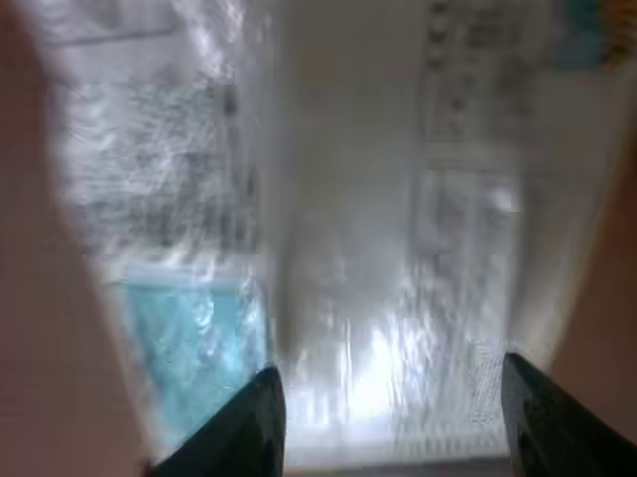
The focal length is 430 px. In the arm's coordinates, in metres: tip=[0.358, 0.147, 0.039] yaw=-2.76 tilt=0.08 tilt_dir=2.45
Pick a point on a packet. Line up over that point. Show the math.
Packet: pixel (397, 199)
Where the gripper would land: (374, 274)
Offset right in the picture ~ 0.007 m
Offset up in the picture ~ 0.025 m
Picture right, in the arm's axes = (cos(yaw), sin(yaw)) = (cos(-2.76), sin(-2.76)) = (-0.928, -0.372)
Picture up, in the arm's axes = (-sin(yaw), cos(yaw)) = (0.372, -0.928)
Move = offset right * picture right + offset up * picture up = 0.007 * (-0.928, -0.372) + 0.025 * (0.372, -0.928) = (0.003, -0.026) m
Target = tip + move = (0.358, 0.147) + (0.003, -0.026) = (0.361, 0.121) m
Distance to move = sqrt(0.003**2 + (-0.026)**2) = 0.026 m
Lined up already (within 0.02 m)? 0.026 >= 0.02, so no
